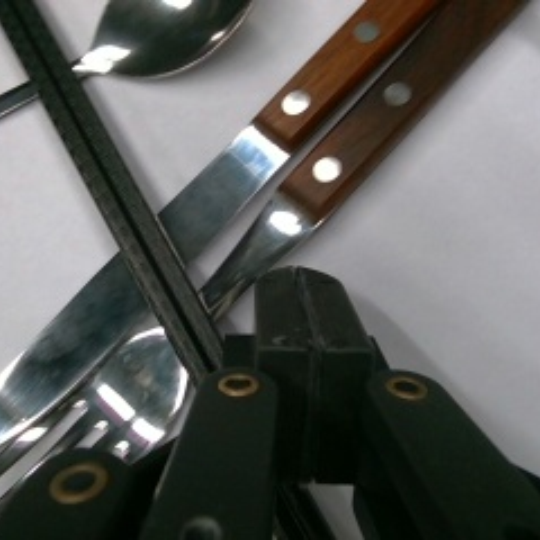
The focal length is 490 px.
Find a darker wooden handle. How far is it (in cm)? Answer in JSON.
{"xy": [426, 64], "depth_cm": 11.9}
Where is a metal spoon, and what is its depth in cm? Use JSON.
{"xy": [156, 34], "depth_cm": 12.5}
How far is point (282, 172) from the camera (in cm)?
12.1
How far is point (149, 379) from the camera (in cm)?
10.6
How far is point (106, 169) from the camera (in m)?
0.12
